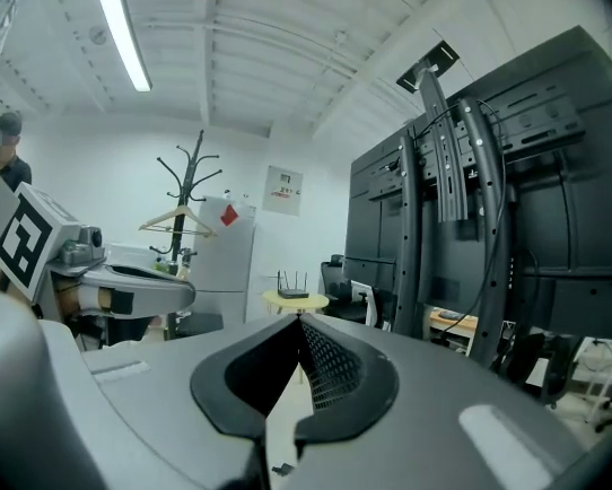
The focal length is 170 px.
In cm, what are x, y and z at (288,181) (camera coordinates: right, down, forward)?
(-21.7, -79.8, 203.3)

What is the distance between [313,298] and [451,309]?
48.49 inches

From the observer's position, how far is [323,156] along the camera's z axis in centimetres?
224.4

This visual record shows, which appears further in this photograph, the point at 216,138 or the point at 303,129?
the point at 303,129

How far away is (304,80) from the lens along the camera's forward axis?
1.33 m

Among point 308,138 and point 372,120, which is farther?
point 308,138

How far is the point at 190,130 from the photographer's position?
1667 millimetres

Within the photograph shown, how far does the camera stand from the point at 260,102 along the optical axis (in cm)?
165.0

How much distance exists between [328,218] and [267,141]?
137.8 cm

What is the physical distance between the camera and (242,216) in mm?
1490

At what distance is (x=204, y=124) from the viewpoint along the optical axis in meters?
1.74

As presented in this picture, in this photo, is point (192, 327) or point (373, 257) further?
point (192, 327)

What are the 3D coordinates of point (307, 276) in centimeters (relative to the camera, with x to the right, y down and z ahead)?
(2.3, 39.6, 215.5)

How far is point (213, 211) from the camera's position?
1.35 meters

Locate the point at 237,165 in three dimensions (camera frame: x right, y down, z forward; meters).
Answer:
(-0.864, -1.002, 1.927)

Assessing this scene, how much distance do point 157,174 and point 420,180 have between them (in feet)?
8.09

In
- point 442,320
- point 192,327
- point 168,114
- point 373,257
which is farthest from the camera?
point 168,114

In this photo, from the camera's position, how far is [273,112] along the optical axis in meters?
1.84

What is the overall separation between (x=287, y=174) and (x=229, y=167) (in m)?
0.74

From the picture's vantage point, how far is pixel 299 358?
4.06 inches

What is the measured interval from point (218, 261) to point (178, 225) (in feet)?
2.20

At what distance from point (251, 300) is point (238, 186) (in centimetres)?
137.2

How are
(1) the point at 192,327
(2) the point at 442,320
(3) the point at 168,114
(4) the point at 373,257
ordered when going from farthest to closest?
1. (3) the point at 168,114
2. (1) the point at 192,327
3. (2) the point at 442,320
4. (4) the point at 373,257
